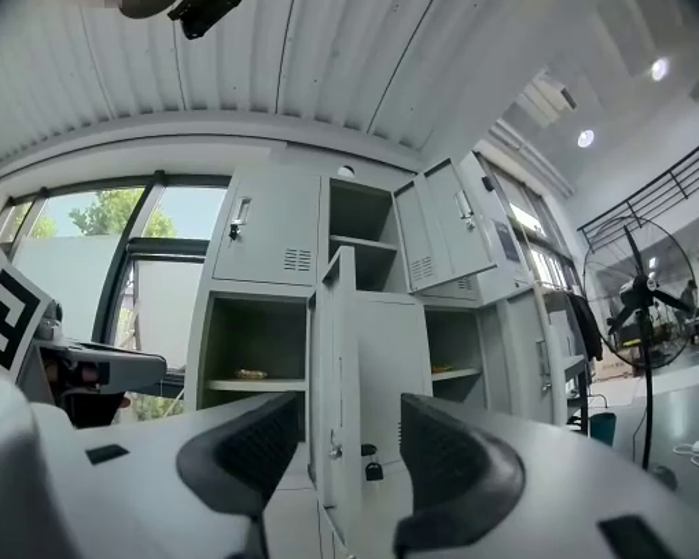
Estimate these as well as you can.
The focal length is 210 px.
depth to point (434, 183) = 0.64 meters
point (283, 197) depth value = 0.60 meters
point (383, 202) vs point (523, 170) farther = point (523, 170)
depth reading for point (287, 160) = 1.28 meters
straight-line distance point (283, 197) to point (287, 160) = 0.90 meters
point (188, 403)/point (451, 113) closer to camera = point (188, 403)
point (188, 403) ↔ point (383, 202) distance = 0.88 meters
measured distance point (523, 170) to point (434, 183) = 4.81 meters
